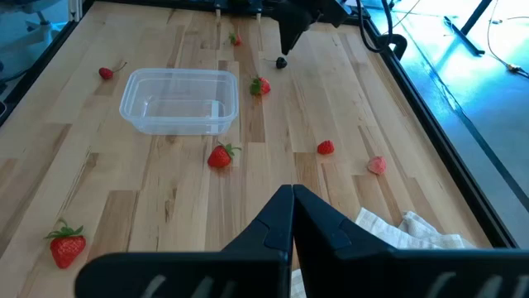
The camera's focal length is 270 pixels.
[request] Quick check: width of the tupperware @ (178, 101)? Answer in millimetres. Answer in JSON.
[reply] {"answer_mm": 180}
[request] Between the tupperware @ (178, 101) and the crumpled white checked cloth @ (404, 232), what's closest to the camera? Answer in JSON.
[reply] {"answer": "crumpled white checked cloth"}
